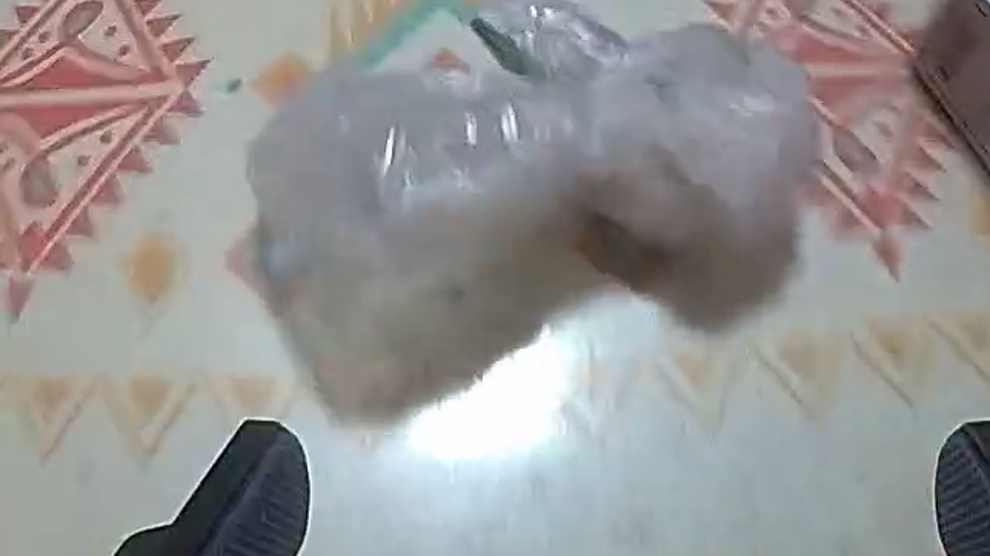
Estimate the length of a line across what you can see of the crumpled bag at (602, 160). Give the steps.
True span: about 11.6 cm
Edges: (250, 260), (812, 101)
Apparent span = sqrt((812 - 250)^2 + (260 - 101)^2) = 584 px
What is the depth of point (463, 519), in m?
0.158
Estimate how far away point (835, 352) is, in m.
0.187
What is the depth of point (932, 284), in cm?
20.0
